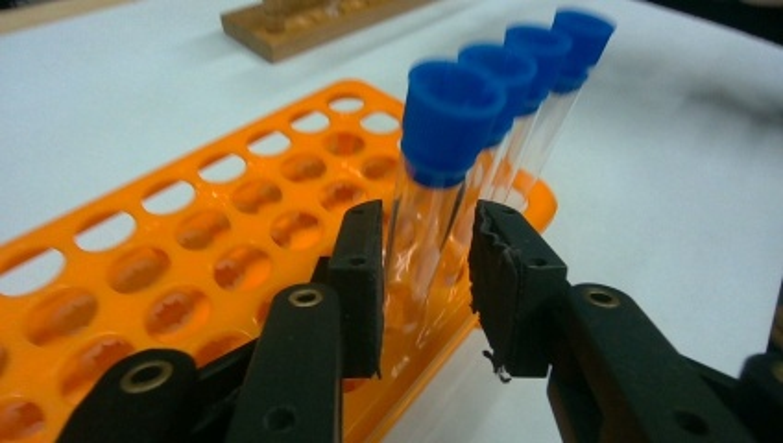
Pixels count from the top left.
To set a cup down as far from the orange plastic rack near column 156, row 272 as possible, which side of the image should it go on, right or left?
right

Dragging the orange plastic rack near column 156, row 272 to the right in the image: toward the centre or away from the centre?
toward the centre

